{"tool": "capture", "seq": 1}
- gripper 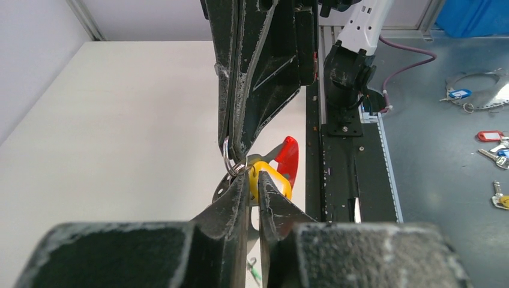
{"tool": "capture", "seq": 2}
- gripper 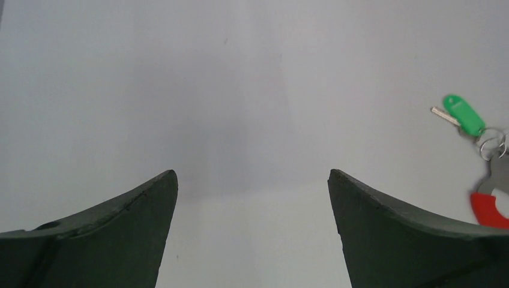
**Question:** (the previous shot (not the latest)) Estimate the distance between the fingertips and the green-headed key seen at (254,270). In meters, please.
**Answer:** 0.315

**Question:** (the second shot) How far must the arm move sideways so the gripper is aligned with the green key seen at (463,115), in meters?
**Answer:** right 0.209

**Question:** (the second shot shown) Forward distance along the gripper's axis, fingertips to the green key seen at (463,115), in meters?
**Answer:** 0.102

